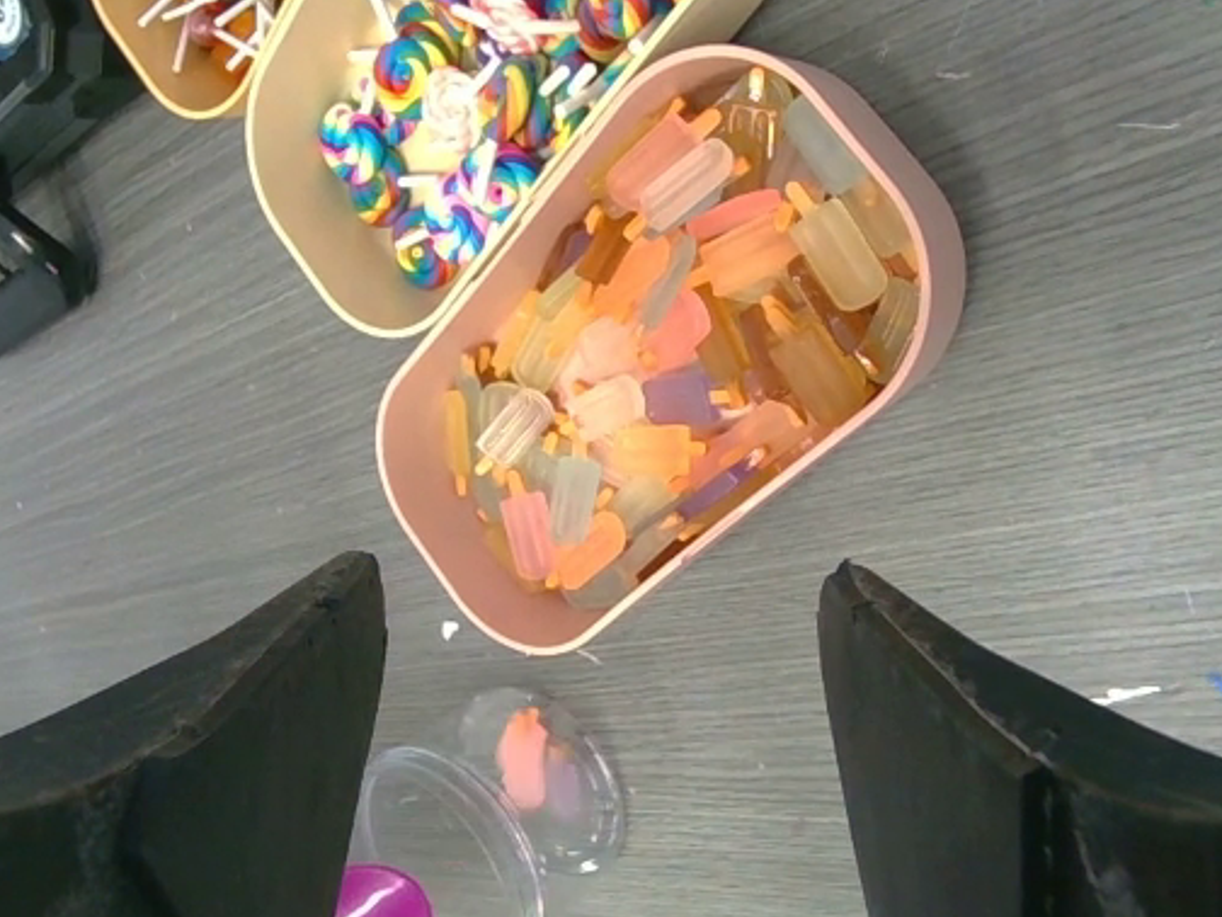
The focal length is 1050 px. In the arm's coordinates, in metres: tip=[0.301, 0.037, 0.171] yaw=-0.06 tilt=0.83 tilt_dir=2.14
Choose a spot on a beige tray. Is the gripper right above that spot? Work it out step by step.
Beige tray: pixel (343, 251)
Spot straight below the gripper: (896, 414)
Offset right in the picture ≈ -0.190 m
Offset up in the picture ≈ 0.035 m
Picture right, in the arm's axes = (cos(yaw), sin(yaw)) = (cos(-0.06), sin(-0.06)) = (0.998, -0.060)
Picture up, in the arm's axes = (-sin(yaw), cos(yaw)) = (0.060, 0.998)
Move = offset right × picture right + offset up × picture up = -0.190 × (0.998, -0.060) + 0.035 × (0.060, 0.998) = (-0.188, 0.046) m
Target = tip + move = (0.301, 0.037) + (-0.188, 0.046) = (0.113, 0.083) m
Distance to move = √((-0.188)² + 0.046²) = 0.194 m
Lined up (within 0.02 m)? 0.194 ≥ 0.02, so no
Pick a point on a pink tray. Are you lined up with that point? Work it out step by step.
Pink tray: pixel (529, 622)
Spot straight below the gripper: (896, 414)
Offset right in the picture ≈ -0.114 m
Offset up in the picture ≈ -0.080 m
Picture right, in the arm's axes = (cos(yaw), sin(yaw)) = (cos(-0.06), sin(-0.06)) = (0.998, -0.060)
Picture up, in the arm's axes = (-sin(yaw), cos(yaw)) = (0.060, 0.998)
Move = offset right × picture right + offset up × picture up = -0.114 × (0.998, -0.060) + (-0.080) × (0.060, 0.998) = (-0.119, -0.073) m
Target = tip + move = (0.301, 0.037) + (-0.119, -0.073) = (0.182, -0.036) m
Distance to move = √((-0.119)² + (-0.073)²) = 0.140 m
Lined up (within 0.02 m)? 0.140 ≥ 0.02, so no
